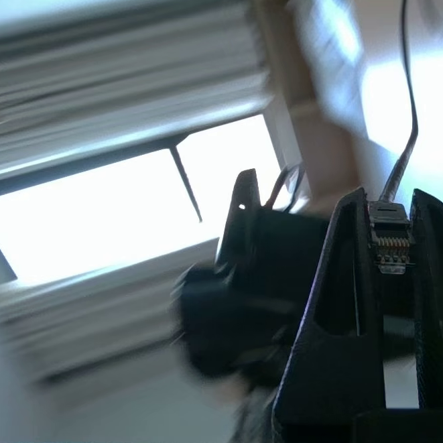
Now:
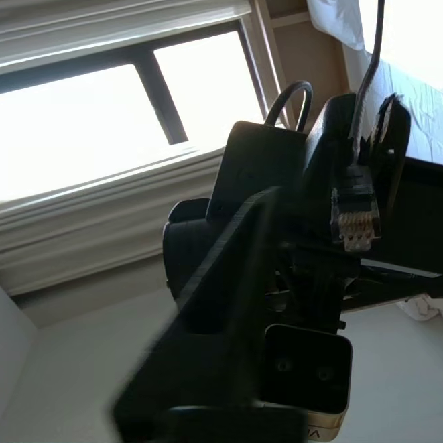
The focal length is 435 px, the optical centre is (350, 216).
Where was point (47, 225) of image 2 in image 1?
[73, 308]
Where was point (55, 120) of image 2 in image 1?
[88, 207]
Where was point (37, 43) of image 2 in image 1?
[77, 140]
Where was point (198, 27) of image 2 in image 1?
[220, 118]
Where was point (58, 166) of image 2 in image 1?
[87, 250]
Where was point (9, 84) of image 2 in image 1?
[49, 176]
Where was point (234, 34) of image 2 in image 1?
[254, 122]
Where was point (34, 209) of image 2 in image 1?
[62, 292]
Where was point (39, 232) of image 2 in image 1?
[64, 314]
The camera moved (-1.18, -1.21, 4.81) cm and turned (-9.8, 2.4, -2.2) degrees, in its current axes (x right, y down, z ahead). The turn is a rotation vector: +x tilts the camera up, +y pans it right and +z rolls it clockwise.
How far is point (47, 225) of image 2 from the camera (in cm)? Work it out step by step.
Match in image 1: (73, 308)
Lens distortion: small
Corrected for the turn = (73, 308) rotated by (9.8, -2.4, 2.2) degrees = (50, 223)
Shift in x = 50 - 47 = 3 px, too small to triangulate
Depth by eye: about 244.3 cm
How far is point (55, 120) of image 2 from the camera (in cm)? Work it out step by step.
Match in image 1: (88, 207)
Lens distortion: small
Corrected for the turn = (88, 207) rotated by (9.8, -2.4, 2.2) degrees = (59, 119)
Shift in x = 59 - 55 = 4 px, too small to triangulate
Depth by eye: about 235.5 cm
